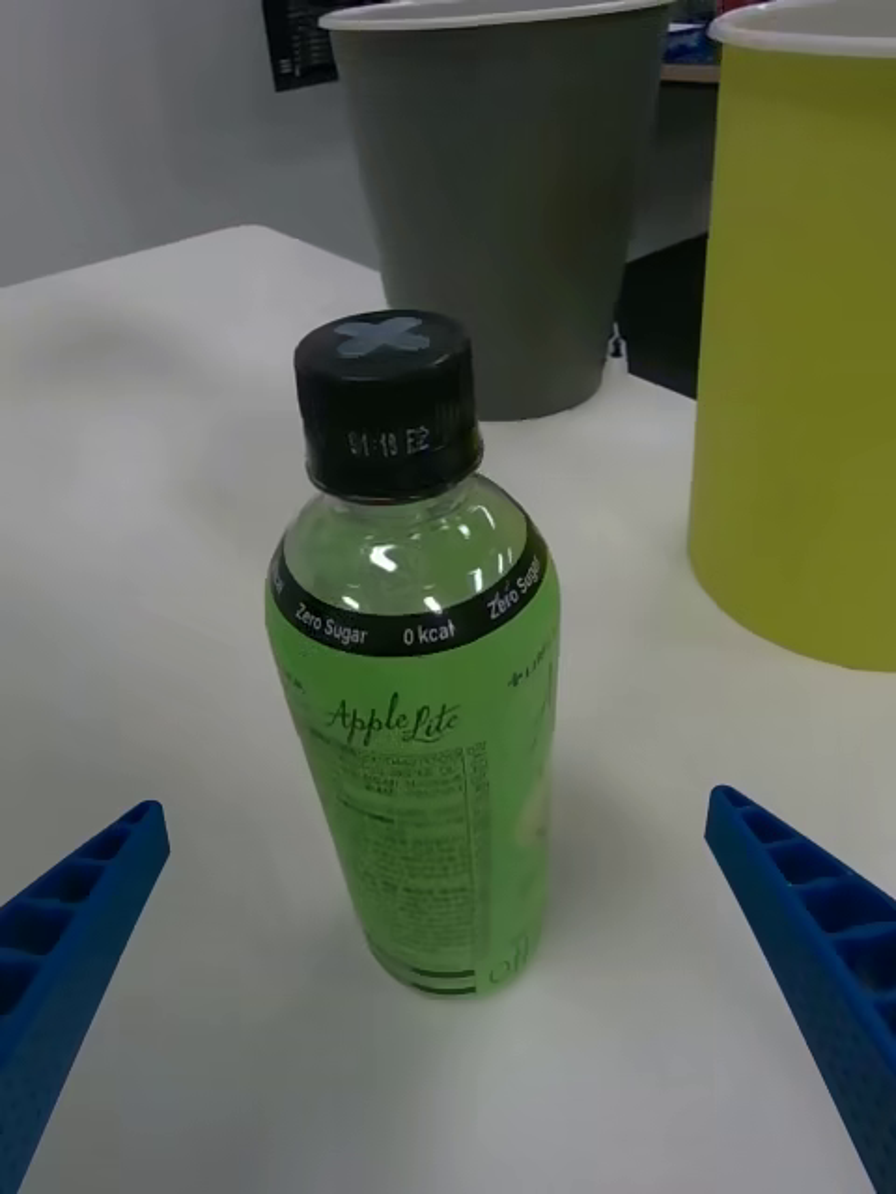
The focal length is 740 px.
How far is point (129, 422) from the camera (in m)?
0.554
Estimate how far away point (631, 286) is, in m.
2.651
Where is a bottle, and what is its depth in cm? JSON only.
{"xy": [411, 637], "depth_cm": 13.0}
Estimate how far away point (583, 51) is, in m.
0.360
